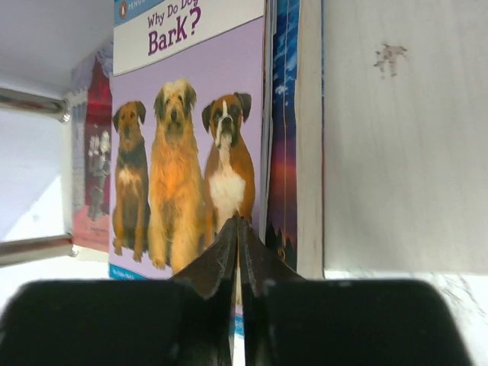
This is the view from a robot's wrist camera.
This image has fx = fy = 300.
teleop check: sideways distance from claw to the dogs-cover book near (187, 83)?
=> 3.2 centimetres to the left, approximately.
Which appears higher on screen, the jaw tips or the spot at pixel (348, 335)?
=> In the picture, the jaw tips appear higher than the spot at pixel (348, 335).
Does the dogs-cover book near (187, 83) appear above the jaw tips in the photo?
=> Yes.
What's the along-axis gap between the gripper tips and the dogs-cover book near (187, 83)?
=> Something like 8.7 centimetres.
